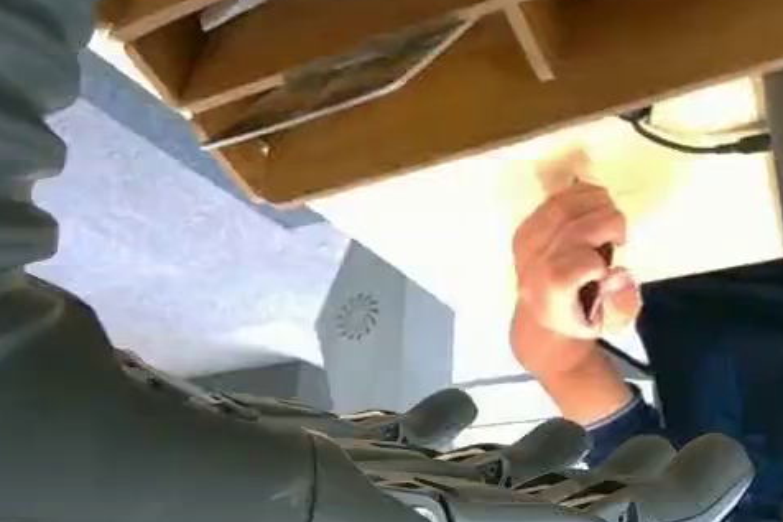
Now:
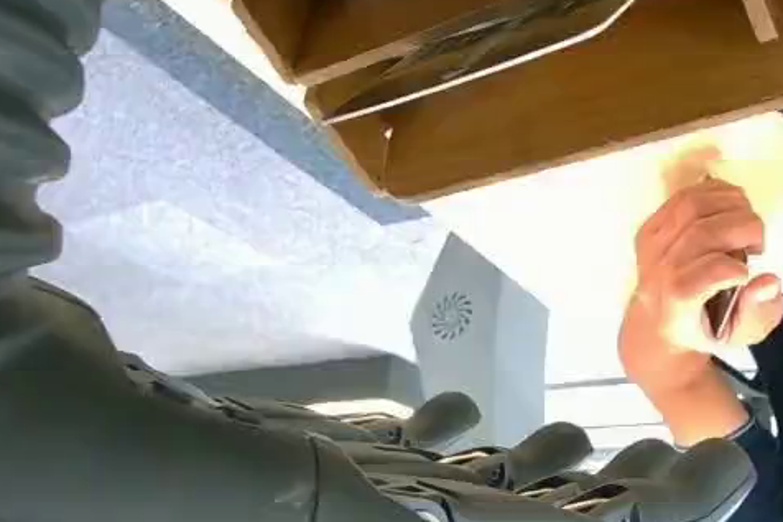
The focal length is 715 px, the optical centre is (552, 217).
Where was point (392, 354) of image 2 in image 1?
[299, 359]
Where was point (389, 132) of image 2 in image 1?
[266, 150]
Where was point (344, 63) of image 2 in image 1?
[223, 94]
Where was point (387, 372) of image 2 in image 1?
[296, 377]
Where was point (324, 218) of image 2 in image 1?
[225, 223]
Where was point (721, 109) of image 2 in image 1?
[515, 132]
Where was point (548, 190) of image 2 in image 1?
[434, 192]
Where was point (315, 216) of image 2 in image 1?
[214, 222]
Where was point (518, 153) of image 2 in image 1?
[369, 166]
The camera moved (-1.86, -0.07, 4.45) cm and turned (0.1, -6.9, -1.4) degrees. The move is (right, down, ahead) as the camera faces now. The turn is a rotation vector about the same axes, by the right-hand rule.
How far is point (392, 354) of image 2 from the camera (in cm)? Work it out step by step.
Same point in image 1: (299, 359)
Lens distortion: small
Without the rotation = (299, 359) rotated by (-0.1, 6.9, 1.4) degrees = (389, 350)
Parallax in y = 350 − 354 = -4 px, too small to triangulate
Depth by eye ≈ 322.9 cm
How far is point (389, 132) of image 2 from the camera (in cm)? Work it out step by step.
Same point in image 1: (266, 150)
Lens distortion: small
Without the rotation = (266, 150) rotated by (-0.1, 6.9, 1.4) degrees = (363, 148)
Parallax in x = 363 − 389 = -26 px
Pixels from centre = 363 − 552 = -189 px
Depth = (focal length × move right − pixels from centre × move ahead) / parallax = (715 × (-1.86) − (-189) × 4.45) / (-26) = (-1329.9 − (-841.05)) / (-26) = -488.85 / (-26) = 18.8 cm
